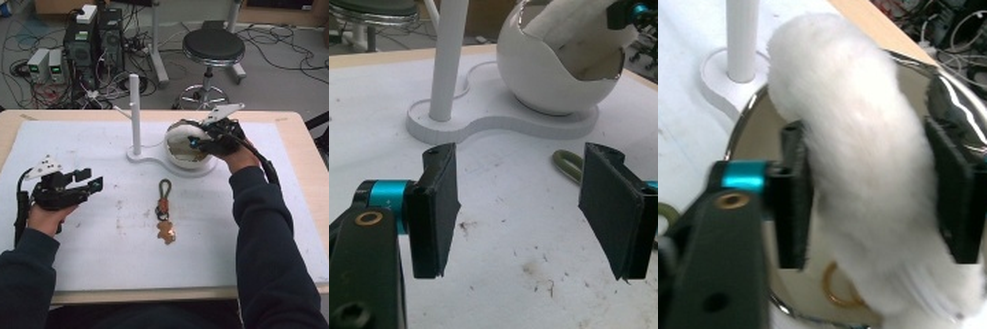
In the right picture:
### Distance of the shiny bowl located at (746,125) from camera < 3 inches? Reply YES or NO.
NO

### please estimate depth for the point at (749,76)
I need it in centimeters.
25 centimeters

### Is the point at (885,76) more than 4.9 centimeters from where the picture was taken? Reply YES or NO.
YES

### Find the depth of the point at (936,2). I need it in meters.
1.39 meters

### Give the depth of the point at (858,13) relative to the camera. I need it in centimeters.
37 centimeters

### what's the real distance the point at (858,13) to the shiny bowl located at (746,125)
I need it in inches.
11 inches

